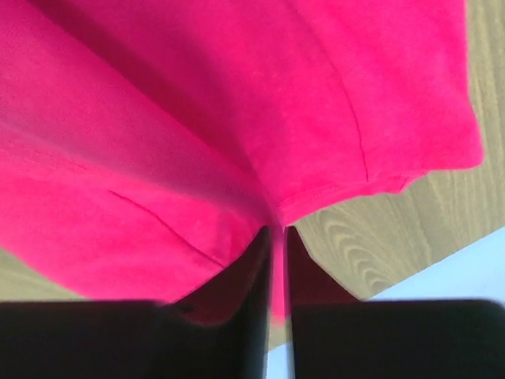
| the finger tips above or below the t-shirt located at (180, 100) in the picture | below |
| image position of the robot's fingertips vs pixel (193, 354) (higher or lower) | higher |
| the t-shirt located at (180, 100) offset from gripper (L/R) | 4.4 cm left |
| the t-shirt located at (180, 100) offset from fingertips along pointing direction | 5.7 cm |
